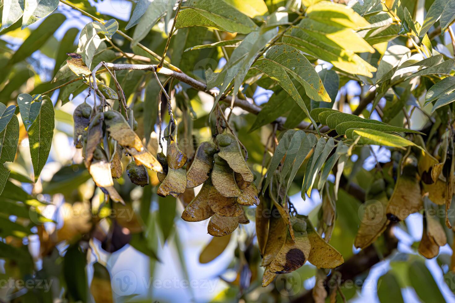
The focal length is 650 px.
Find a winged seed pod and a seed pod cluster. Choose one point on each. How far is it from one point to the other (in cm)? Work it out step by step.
Winged seed pod: at (129, 140), depth ~ 47.6 cm
Seed pod cluster: at (220, 185), depth ~ 53.9 cm
Gap across the image ~ 7.6 cm
Depth gap = 53.9 - 47.6 = 6.3 cm
Straight-line distance = sqrt(gap across the image**2 + depth gap**2) = sqrt(7.6**2 + 6.3**2) = 9.9 cm
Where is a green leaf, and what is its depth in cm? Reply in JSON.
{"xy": [371, 126], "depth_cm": 55.2}
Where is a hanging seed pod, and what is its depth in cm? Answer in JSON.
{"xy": [405, 194], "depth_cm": 68.3}
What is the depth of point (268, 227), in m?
0.609
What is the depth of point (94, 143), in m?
0.473
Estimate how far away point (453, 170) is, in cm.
65.2
